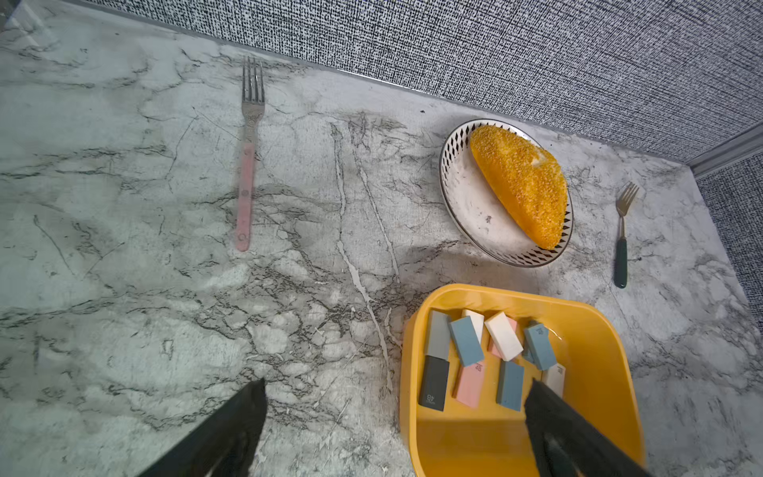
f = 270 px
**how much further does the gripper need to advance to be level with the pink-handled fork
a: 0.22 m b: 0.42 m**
a

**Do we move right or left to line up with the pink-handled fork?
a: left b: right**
a

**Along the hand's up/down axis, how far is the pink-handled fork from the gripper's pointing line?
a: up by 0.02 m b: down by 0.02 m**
a

